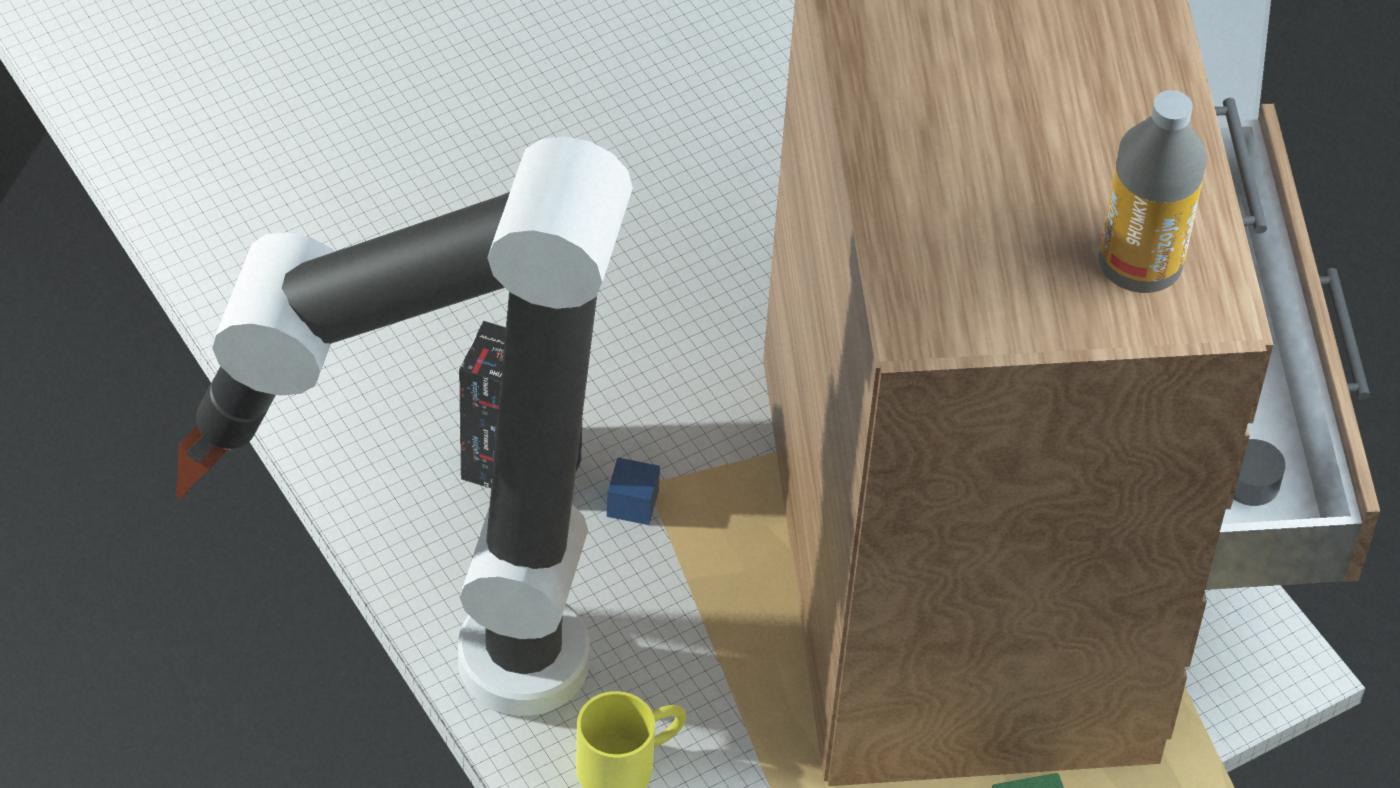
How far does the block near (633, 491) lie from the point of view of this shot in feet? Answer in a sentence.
The camera's distance to the block near (633, 491) comes out to 12 ft.
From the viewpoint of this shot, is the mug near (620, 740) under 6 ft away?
No
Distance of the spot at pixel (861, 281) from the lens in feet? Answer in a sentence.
From the look of it, the spot at pixel (861, 281) is 10 ft from the camera.
